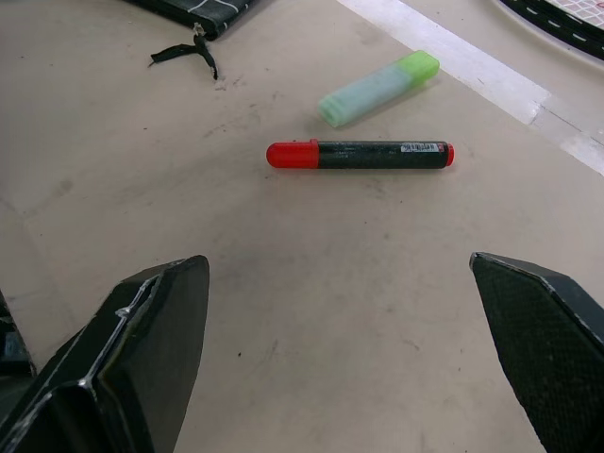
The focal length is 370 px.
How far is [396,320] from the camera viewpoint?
0.188 m

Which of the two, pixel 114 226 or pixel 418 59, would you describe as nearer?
pixel 114 226

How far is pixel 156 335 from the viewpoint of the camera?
0.067 metres

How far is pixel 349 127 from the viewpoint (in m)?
0.255

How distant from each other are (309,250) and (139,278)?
136 mm

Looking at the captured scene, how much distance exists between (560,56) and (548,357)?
35.6 cm

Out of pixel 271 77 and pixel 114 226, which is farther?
pixel 271 77

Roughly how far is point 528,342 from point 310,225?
0.147 metres

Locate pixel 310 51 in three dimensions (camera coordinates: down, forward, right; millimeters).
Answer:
(-141, 298, 11)

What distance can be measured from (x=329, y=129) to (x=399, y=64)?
8.0cm

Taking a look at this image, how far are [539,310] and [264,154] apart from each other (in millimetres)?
192

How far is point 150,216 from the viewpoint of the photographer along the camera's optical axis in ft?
0.687

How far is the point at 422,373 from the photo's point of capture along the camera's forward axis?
175mm

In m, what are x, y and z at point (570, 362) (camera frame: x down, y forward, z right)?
(0.024, 0.064, 0.047)

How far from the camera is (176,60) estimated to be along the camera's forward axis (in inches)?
11.12

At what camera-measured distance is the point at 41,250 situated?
19.4cm

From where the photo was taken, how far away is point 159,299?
7.0 cm

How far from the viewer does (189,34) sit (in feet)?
0.982

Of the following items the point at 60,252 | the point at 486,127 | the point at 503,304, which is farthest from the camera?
the point at 486,127

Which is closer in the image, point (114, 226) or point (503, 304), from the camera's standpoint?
point (503, 304)

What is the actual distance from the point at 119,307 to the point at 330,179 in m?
0.179

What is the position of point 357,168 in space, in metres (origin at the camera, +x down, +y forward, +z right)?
(-0.036, 0.233, 0.038)

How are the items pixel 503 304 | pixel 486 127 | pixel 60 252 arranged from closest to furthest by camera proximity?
pixel 503 304 < pixel 60 252 < pixel 486 127
